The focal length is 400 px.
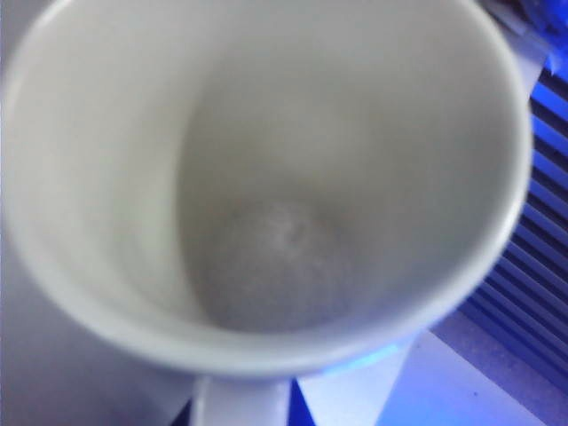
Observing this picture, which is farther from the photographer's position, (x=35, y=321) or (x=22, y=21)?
(x=22, y=21)

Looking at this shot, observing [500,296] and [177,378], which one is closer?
[177,378]

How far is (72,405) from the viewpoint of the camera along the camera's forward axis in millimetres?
140

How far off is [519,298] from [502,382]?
0.779 feet

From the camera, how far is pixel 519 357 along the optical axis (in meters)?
1.086

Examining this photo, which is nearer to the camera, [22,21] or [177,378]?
[177,378]

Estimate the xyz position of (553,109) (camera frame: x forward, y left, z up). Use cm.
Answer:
(70.3, -45.5, 18.2)

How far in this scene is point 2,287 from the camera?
0.498ft

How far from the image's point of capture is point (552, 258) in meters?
0.857

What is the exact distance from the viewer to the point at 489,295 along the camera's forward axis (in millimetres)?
1031

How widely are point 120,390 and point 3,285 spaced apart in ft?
0.197

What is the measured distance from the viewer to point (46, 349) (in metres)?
0.146

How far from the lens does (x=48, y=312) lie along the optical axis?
15.2cm

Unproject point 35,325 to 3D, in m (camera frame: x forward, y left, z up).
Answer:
(0.149, 0.094, -0.041)

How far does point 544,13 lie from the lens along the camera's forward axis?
34.7 cm

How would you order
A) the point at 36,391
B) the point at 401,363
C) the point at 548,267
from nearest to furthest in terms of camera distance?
1. the point at 36,391
2. the point at 401,363
3. the point at 548,267

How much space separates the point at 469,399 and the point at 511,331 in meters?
0.210

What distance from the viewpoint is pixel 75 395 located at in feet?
0.464

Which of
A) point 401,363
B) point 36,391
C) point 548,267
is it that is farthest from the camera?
point 548,267

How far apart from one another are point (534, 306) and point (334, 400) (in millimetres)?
975

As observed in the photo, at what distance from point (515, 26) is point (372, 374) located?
1.176 feet

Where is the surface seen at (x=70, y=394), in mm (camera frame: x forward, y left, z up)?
(141, 77, -63)

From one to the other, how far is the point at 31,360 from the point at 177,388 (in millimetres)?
52
